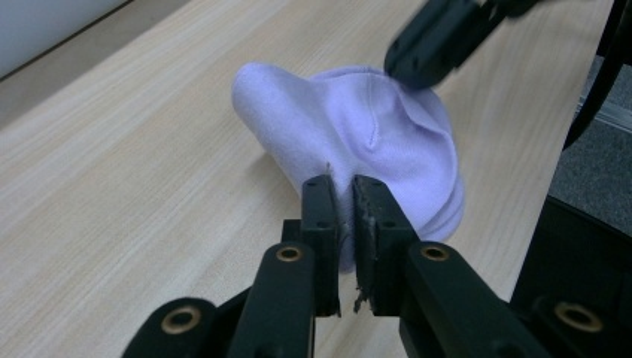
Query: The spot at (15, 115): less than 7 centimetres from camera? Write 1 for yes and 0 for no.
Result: 0
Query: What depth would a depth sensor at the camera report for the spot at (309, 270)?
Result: Around 6.4 centimetres.
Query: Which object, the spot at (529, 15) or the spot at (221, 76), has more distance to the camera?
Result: The spot at (529, 15).
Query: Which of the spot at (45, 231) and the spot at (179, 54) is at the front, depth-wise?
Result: The spot at (45, 231).
